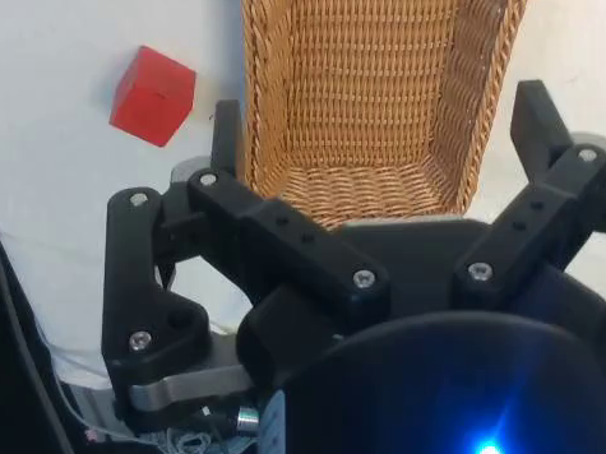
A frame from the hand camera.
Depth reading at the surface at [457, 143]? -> ~64.2 centimeters
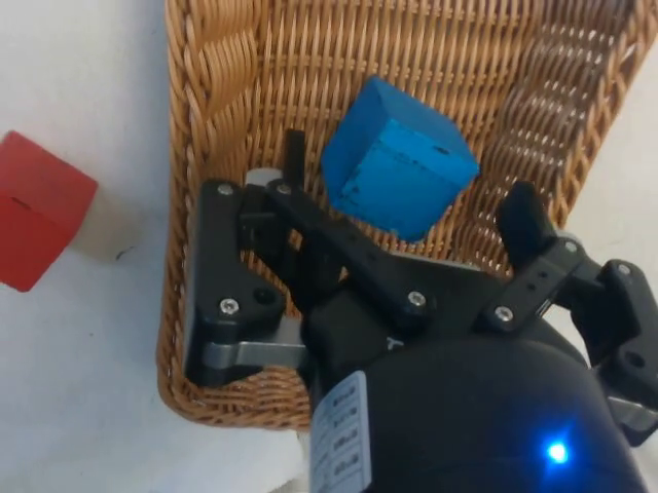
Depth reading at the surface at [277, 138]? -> ~31.8 centimeters
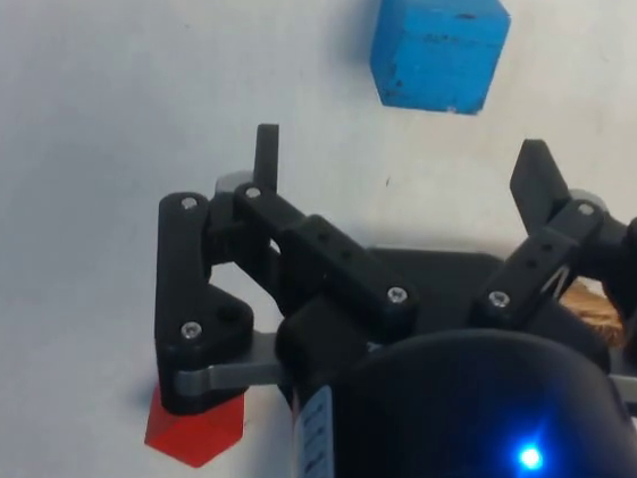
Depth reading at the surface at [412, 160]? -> ~41.3 centimeters
